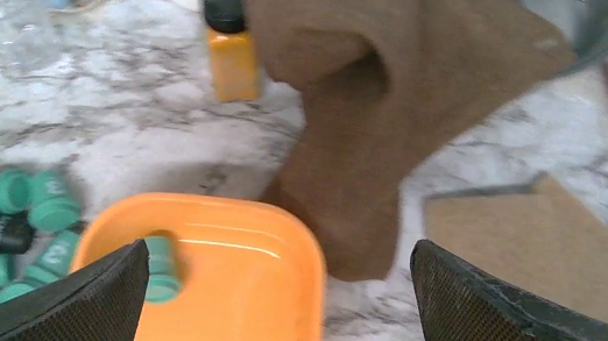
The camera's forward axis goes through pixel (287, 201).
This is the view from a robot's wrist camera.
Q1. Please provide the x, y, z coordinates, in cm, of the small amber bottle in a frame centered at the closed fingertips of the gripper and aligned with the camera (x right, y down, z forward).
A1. (-3.6, -12.9, 20.6)

